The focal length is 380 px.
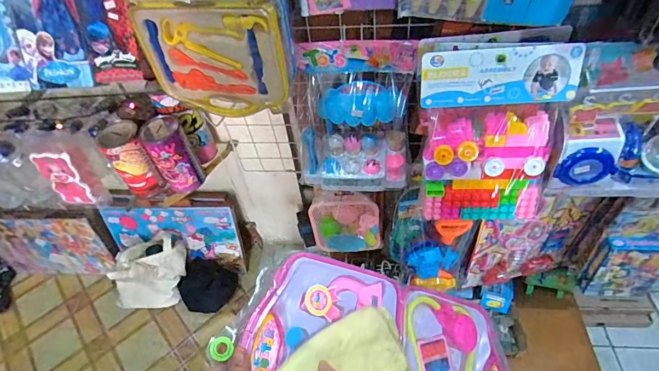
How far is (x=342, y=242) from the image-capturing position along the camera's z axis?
107.4 centimetres

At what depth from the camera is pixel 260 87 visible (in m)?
0.595

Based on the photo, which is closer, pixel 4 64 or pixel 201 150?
pixel 4 64

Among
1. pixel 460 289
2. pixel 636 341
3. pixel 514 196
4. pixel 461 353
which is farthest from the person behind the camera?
pixel 636 341

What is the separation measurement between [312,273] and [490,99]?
37.4 centimetres

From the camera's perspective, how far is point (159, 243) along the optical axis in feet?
4.667

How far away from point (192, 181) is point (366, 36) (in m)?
0.649

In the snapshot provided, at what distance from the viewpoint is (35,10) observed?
73.9 cm

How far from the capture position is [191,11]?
0.521 metres

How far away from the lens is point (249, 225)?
159.1 centimetres

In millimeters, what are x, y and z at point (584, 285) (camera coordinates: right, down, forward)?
(691, 272, 1033)

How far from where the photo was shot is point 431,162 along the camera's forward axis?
2.006ft

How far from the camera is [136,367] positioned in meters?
1.358

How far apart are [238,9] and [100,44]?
0.379m

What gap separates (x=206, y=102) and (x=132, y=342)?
47.26 inches

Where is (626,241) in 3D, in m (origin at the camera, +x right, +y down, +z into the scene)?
(0.717, 0.134, 0.919)

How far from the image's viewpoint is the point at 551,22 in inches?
20.43

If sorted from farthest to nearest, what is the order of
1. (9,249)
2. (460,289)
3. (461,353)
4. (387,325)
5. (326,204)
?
(9,249) > (460,289) > (326,204) > (461,353) > (387,325)

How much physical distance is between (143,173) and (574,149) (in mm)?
1005

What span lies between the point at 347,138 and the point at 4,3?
70.1cm

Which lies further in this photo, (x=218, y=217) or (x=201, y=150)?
(x=218, y=217)

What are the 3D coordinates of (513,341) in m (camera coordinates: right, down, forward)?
(0.546, 0.463, 1.132)

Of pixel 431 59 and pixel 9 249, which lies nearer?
pixel 431 59
